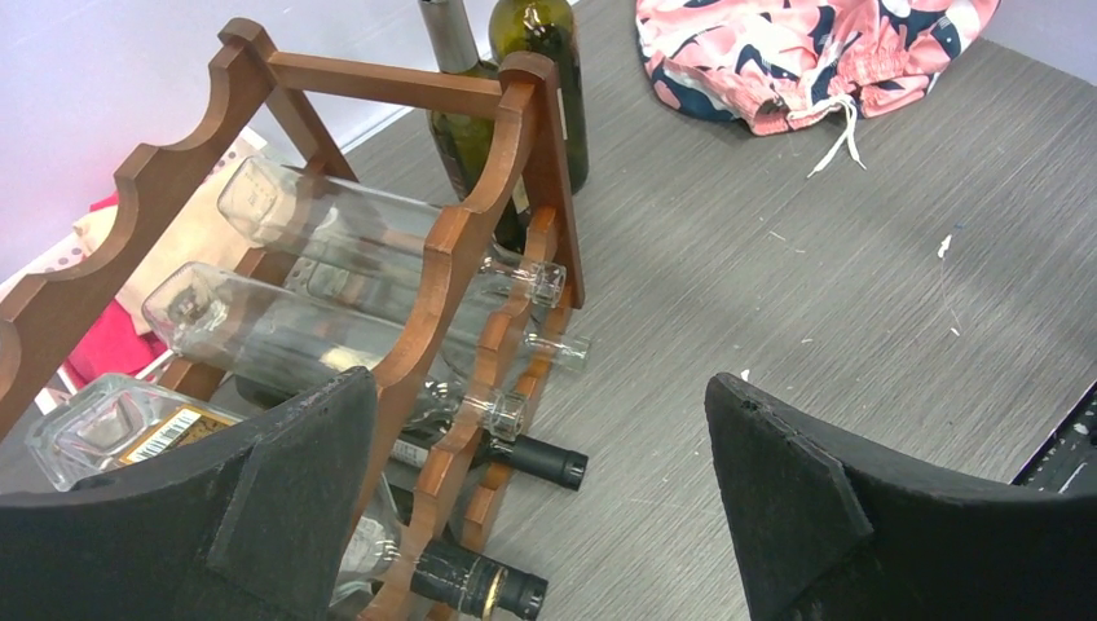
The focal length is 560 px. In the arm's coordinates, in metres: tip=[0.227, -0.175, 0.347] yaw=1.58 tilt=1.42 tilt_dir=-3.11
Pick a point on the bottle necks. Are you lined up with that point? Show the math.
Bottle necks: at (543, 459)
Where the gripper would land if lowered vertically: (599, 559)
Offset right in the image: about -0.037 m
Offset up in the image: about 0.065 m
Image right, in the arm's axes = (cos(yaw), sin(yaw)) = (cos(1.58), sin(1.58)) = (-0.009, 1.000)
Image up, in the arm's axes = (-sin(yaw), cos(yaw)) = (-1.000, -0.009)
Move = offset right * image right + offset up * image up = -0.037 * (-0.009, 1.000) + 0.065 * (-1.000, -0.009) = (-0.065, -0.038) m
Target = tip + move = (0.227, -0.175) + (-0.065, -0.038) = (0.162, -0.213) m
Length of the move = sqrt((-0.065)^2 + (-0.038)^2) = 0.075 m
Lined up (within 0.02 m)? 0.075 >= 0.02, so no
